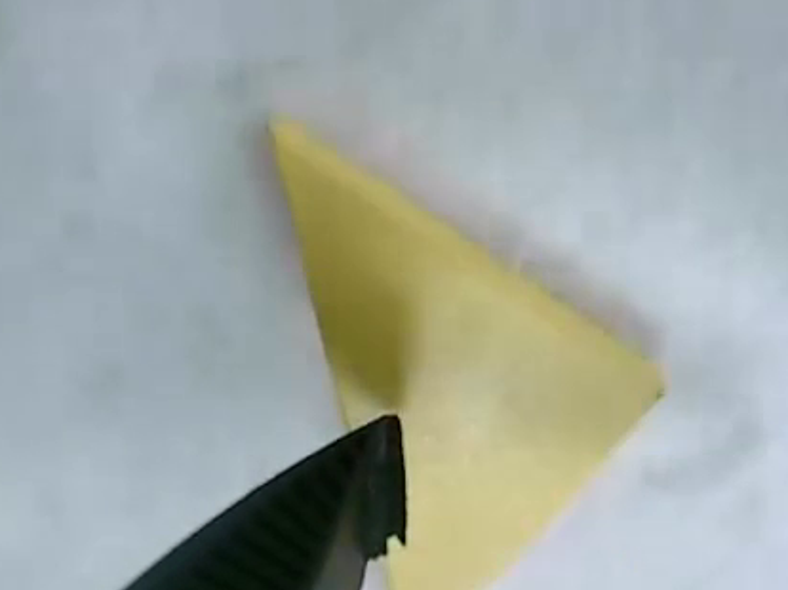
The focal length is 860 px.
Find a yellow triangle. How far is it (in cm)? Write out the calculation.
Location: (511, 389)
Edge pixels: (337, 389), (587, 321)
Size in pixels = sqrt((587 - 337)^2 + (389 - 321)^2) = 259 px
Actual size: about 4.1 cm
Distance = focal length * actual size / size in pixels = 860 * 4.1 / 259 = 13.6 cm
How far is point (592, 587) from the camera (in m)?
0.157
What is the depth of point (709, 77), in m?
0.119
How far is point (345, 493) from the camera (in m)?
0.108
